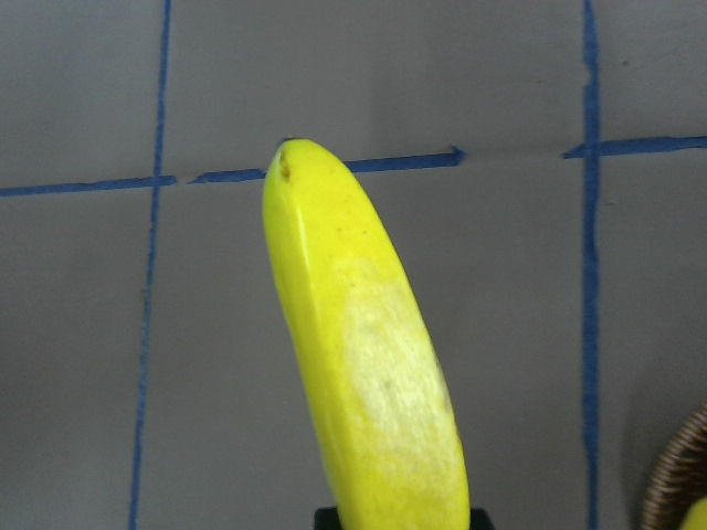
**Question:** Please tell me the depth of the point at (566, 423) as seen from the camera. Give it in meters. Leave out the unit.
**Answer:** 0.342

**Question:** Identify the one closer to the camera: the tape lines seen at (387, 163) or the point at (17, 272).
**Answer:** tape lines seen at (387, 163)

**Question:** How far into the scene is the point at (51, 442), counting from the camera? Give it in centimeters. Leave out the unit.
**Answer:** 54.8

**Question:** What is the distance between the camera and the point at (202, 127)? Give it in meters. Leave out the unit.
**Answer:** 0.495

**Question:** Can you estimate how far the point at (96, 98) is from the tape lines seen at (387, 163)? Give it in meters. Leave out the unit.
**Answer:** 0.360

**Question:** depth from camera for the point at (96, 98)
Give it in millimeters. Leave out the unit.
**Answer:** 562

